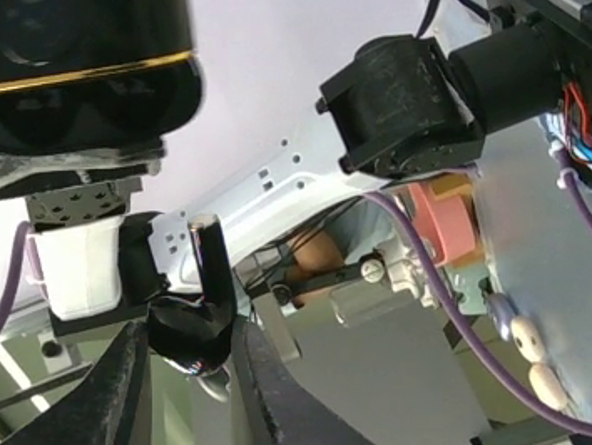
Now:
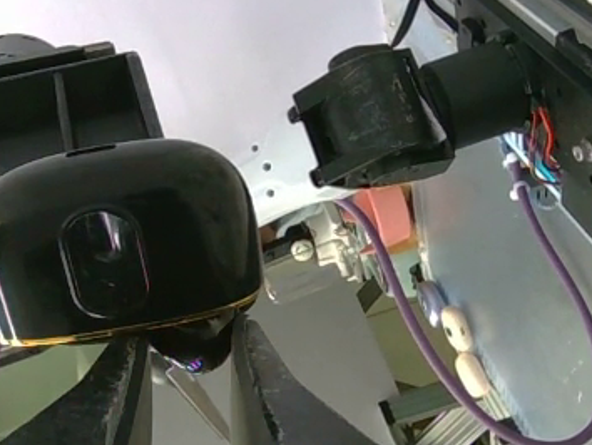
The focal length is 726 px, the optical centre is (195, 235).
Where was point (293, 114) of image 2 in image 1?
[321, 105]
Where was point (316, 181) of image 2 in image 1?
[346, 168]
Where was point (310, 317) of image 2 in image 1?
[395, 353]
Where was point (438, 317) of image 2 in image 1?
[509, 329]
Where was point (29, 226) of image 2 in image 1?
moved
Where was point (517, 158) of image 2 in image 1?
[561, 144]
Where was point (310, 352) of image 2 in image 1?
[396, 389]
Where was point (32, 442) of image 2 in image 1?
on the gripper
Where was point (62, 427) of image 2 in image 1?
on the gripper
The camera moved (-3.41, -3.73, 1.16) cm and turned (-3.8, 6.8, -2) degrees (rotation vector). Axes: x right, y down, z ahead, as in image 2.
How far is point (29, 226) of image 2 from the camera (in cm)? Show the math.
Match in image 1: it moved, so can't triangulate
Depth by eye ≈ 12.5 cm
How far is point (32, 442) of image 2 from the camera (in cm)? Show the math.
Match in image 1: it moves with the camera, so can't triangulate
Depth by eye ≈ 8.1 cm
